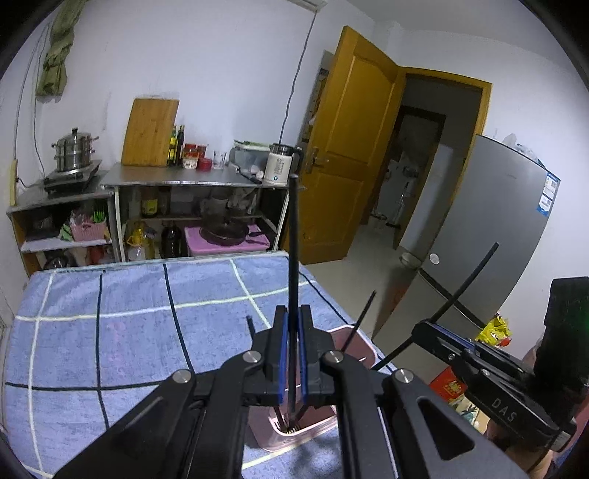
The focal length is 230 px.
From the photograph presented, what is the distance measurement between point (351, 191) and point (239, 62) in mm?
1335

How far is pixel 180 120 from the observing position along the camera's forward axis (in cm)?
113.9

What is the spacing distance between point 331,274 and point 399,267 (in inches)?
41.35

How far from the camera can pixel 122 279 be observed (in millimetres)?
391

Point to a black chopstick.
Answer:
(293,240)

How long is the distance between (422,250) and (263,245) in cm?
223.6

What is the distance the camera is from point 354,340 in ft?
0.911

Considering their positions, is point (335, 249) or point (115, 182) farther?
point (335, 249)

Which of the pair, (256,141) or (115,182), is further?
(256,141)

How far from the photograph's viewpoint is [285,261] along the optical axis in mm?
620

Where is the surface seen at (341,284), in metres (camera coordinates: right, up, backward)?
(0.421, -0.262, -1.852)

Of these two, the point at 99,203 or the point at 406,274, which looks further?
the point at 406,274

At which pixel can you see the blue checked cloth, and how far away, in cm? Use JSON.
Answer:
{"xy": [110, 332], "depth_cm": 28.7}

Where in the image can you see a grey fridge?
(490,236)

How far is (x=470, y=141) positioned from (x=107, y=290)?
317.2cm

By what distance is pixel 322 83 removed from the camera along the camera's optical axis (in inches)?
56.16

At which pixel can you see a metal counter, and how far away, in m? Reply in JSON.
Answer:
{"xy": [184, 177], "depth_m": 1.054}

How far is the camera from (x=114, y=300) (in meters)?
0.345

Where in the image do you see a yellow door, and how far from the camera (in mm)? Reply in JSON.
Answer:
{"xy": [350, 147], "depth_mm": 1515}

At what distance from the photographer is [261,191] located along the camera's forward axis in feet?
5.615

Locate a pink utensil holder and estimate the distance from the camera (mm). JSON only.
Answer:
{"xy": [295, 435], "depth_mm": 174}

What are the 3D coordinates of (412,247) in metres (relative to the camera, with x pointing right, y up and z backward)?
(1.639, 0.084, -2.761)

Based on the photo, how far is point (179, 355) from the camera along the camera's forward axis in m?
0.308
